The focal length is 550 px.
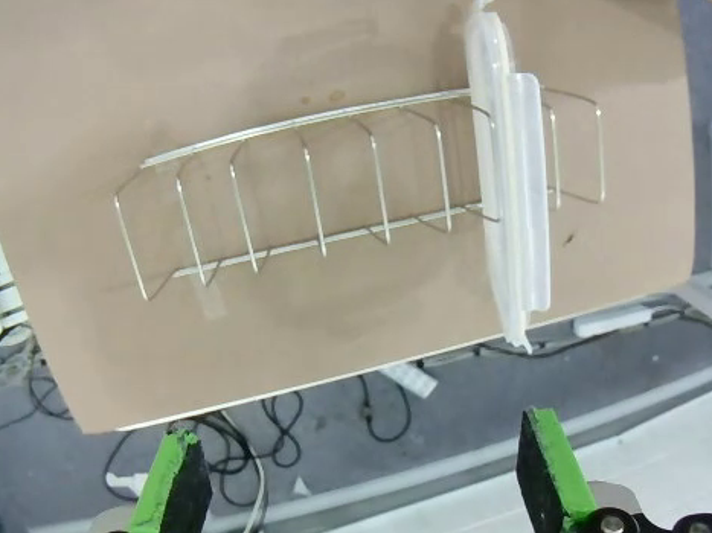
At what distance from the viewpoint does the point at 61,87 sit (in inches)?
14.64

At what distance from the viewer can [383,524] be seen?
171.5 centimetres

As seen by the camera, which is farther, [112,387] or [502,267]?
[112,387]

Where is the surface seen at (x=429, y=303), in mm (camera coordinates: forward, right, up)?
(452, 60, -31)

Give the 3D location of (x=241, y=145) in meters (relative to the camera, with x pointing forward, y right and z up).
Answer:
(0.402, -0.086, 0.091)

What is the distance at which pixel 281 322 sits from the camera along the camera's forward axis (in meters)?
0.443

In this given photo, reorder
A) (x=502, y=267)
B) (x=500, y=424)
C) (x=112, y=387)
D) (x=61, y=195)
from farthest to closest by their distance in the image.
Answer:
(x=500, y=424) → (x=112, y=387) → (x=61, y=195) → (x=502, y=267)

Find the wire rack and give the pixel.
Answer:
(346, 195)

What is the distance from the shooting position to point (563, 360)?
64.69 inches

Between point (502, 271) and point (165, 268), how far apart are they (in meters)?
0.256

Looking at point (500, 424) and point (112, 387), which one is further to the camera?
point (500, 424)

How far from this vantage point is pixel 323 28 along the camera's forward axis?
1.260 feet

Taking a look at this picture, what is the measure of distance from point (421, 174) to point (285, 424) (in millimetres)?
1335

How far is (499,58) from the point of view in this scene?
0.276 meters

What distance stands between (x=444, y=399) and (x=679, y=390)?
3.026ft

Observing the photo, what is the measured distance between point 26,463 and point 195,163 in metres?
1.728

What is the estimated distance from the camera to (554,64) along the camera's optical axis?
40.5cm

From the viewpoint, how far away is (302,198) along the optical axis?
0.417 metres
